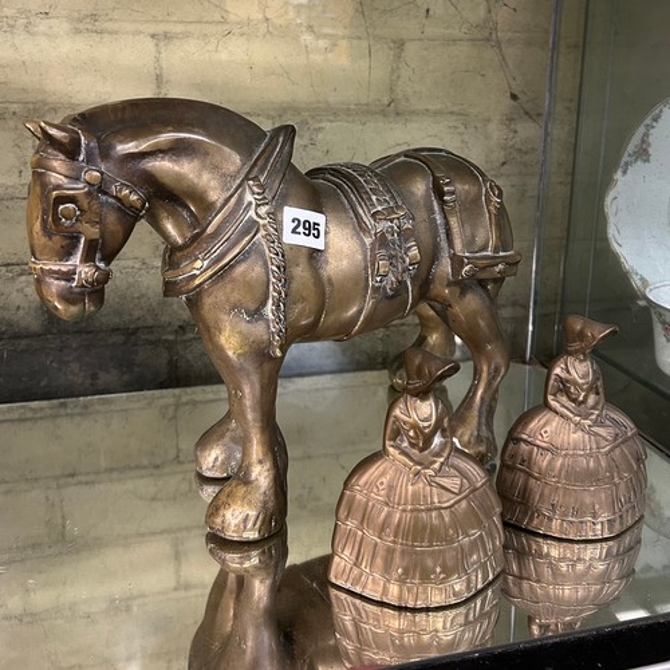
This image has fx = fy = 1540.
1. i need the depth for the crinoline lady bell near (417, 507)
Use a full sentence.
The crinoline lady bell near (417, 507) is at a depth of 0.778 meters.
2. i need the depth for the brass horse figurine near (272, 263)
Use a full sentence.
The brass horse figurine near (272, 263) is at a depth of 0.808 meters.
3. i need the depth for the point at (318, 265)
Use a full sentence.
The point at (318, 265) is at a depth of 0.840 meters.
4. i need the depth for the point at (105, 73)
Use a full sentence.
The point at (105, 73) is at a depth of 1.024 meters.
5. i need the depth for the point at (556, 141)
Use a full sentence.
The point at (556, 141) is at a depth of 1.157 meters.
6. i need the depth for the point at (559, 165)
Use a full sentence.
The point at (559, 165) is at a depth of 1.162 meters.
